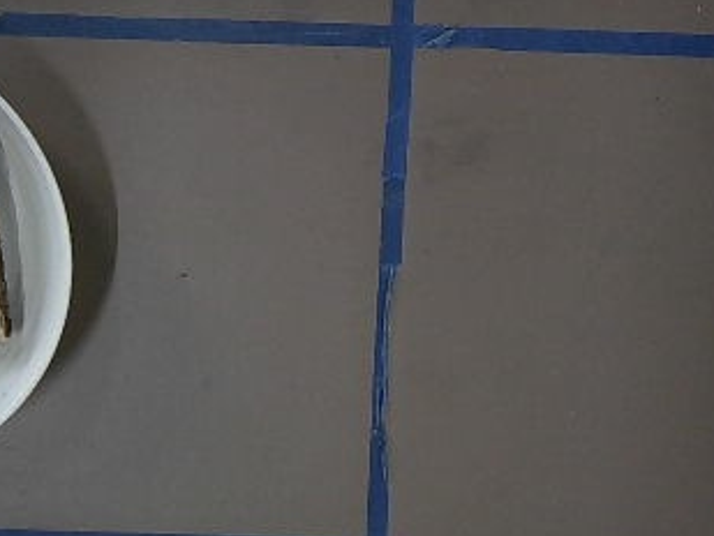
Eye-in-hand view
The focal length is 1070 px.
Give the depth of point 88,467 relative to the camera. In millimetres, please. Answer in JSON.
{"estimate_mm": 503}

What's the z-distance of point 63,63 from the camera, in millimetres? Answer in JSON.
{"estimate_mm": 464}

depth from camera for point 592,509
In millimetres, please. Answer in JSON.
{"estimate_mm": 508}

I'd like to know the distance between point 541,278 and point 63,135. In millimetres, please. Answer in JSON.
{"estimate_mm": 222}

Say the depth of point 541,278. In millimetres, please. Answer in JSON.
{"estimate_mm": 485}

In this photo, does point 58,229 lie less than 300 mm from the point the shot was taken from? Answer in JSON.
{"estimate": false}

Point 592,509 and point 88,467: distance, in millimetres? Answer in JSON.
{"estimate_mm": 234}

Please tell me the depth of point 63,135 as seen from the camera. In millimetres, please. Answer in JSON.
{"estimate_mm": 470}

